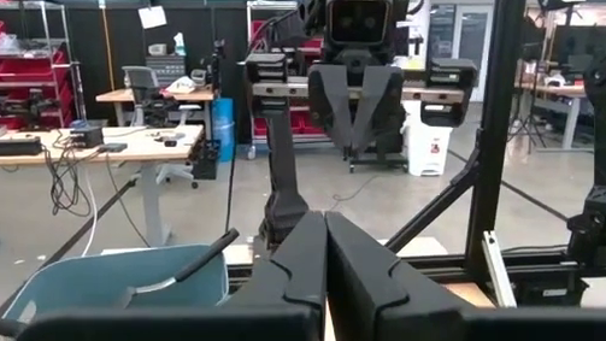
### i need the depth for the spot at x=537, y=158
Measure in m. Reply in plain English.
That's 4.53 meters.

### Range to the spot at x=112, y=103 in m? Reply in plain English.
About 4.50 meters from the camera.

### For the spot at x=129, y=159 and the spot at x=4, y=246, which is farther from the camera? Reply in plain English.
Probably the spot at x=4, y=246.

